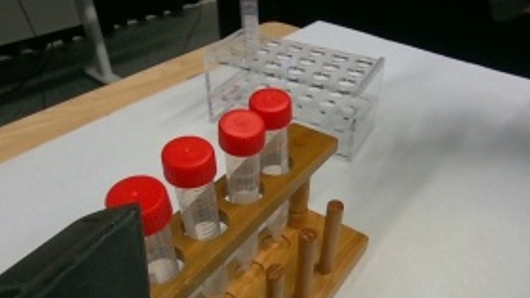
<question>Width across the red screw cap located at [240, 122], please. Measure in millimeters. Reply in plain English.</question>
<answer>Roughly 19 millimetres.</answer>
